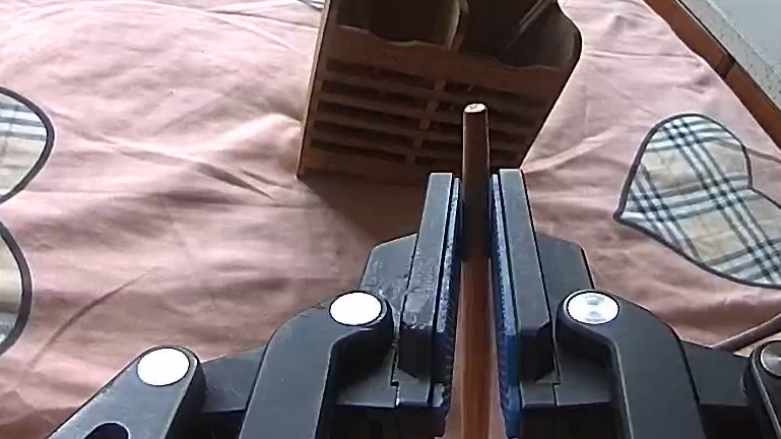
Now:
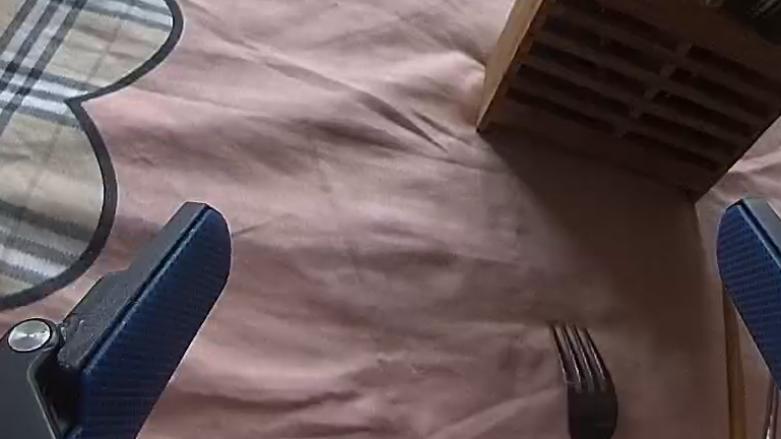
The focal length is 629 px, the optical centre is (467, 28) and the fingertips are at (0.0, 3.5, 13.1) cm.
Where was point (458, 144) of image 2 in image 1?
[282, 191]
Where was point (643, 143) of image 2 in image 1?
[433, 164]
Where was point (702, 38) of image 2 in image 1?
[453, 75]
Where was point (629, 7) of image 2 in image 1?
[383, 63]
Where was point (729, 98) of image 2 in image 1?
[493, 116]
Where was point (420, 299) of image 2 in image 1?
[264, 315]
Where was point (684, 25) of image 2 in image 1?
[433, 69]
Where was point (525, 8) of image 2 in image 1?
[312, 74]
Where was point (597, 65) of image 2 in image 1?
[375, 111]
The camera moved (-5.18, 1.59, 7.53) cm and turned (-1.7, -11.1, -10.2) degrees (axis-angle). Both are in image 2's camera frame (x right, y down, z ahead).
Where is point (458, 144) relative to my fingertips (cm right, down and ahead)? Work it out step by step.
Match in image 1: (282, 191)
Lens distortion: too large to triangulate
Depth ≈ 31.0 cm
Right of the camera = (x - centre x) × depth / focal length = (458 - 467) × 31.0 / 629 = -0.4 cm
Down from the camera = (y - centre y) × depth / focal length = (144 - 28) × 31.0 / 629 = 5.7 cm
Offset = (right, down, depth) - fingertips = (-0.4, 5.7, 31.0) - (0.0, 3.5, 13.1) = (-0.4, 2.2, 17.9) cm
Between the fingers? no
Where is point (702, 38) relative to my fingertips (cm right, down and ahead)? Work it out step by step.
Match in image 1: (453, 75)
Lens distortion: too large to triangulate
Depth ≈ 27.6 cm
Right of the camera ≈ 10.9 cm
Down from the camera ≈ 0.4 cm
Offset = (right, down, depth) - fingertips = (10.9, 0.4, 27.6) - (0.0, 3.5, 13.1) = (10.9, -3.1, 14.5) cm
Between the fingers? no
